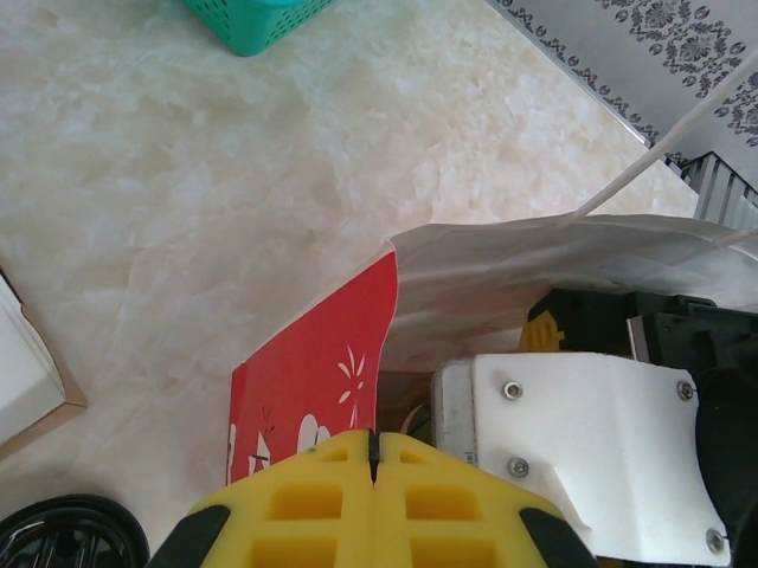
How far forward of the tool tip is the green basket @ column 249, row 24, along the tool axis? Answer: 33.4 cm ahead.
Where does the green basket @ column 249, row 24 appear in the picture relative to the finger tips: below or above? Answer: The green basket @ column 249, row 24 appears above the finger tips in the picture.
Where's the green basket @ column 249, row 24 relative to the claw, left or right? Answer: Going by the photo, left.
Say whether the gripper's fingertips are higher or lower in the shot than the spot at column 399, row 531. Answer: The gripper's fingertips are higher in the shot.
